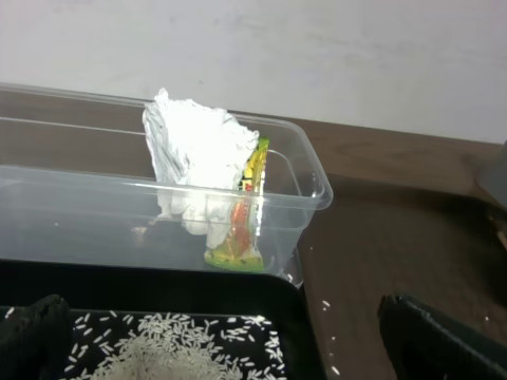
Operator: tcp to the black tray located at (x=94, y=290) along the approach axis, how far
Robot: 0.124 m.
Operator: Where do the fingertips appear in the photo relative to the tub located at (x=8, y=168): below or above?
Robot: Below.
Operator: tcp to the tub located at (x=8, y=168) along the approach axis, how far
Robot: 0.131 m.
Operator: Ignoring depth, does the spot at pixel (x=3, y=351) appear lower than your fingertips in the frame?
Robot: Yes.
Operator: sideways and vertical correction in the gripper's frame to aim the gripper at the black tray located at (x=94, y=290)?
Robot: 0.095 m left, 0.106 m down.
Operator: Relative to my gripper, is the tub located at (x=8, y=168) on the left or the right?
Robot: Left.
